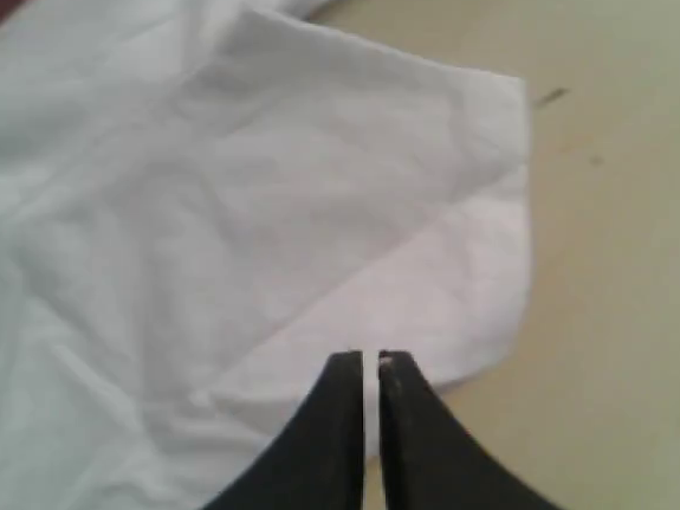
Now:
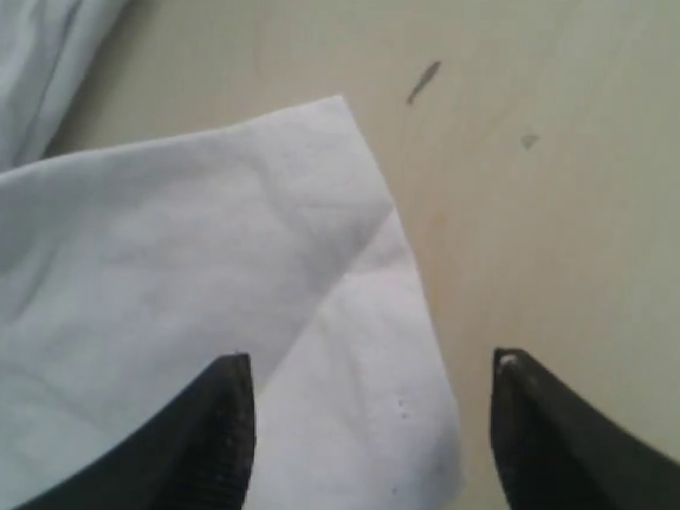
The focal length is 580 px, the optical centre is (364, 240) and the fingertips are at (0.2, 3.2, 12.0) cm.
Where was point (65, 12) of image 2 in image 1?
out of view
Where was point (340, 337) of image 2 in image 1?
[459, 234]
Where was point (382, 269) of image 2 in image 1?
[502, 200]
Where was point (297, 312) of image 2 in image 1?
[432, 209]
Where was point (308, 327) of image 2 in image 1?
[432, 224]
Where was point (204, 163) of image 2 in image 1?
[420, 82]
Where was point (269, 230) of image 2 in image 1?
[442, 143]
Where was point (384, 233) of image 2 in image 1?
[512, 177]
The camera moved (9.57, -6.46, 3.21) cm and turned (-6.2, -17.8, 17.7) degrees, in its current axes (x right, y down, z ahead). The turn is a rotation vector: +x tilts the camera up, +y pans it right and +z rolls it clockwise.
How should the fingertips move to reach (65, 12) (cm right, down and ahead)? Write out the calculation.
Same point in image 1: out of view, so can't triangulate
Depth ≈ 15.5 cm
Right of the camera = (x - centre x) · depth / focal length = (65 - 364) · 15.5 / 580 = -8.0 cm
Down from the camera = (y - centre y) · depth / focal length = (12 - 240) · 15.5 / 580 = -6.1 cm
From the fingertips = (right, down, depth) - fingertips = (-8.0, -6.1, 15.5) - (0.2, 3.2, 12.0) = (-8.2, -9.3, 3.5) cm
Between the fingers? no
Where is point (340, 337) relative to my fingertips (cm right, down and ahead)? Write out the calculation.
Same point in image 1: (459, 234)
Lens distortion: small
Without the rotation = (459, 234) rotated by (6.2, 17.8, -17.7) degrees = (642, 105)
Shift in x = 642 - 340 = 302 px
Pixels from centre = 642 - 364 = 278 px
Depth = (focal length · move right - pixels from centre · move ahead) / shift = (580 · 9.57 - 278 · 3.21) / 302 = (5550.6 - 892.38) / 302 = 4658.22 / 302 = 15.4 cm
Right of the camera = (x - centre x) · depth / focal length = (340 - 364) · 15.4 / 580 = -0.6 cm
Down from the camera = (y - centre y) · depth / focal length = (337 - 240) · 15.4 / 580 = 2.6 cm
From the fingertips = (right, down, depth) - fingertips = (-0.6, 2.6, 15.4) - (0.2, 3.2, 12.0) = (-0.8, -0.6, 3.4) cm
Between the fingers? no
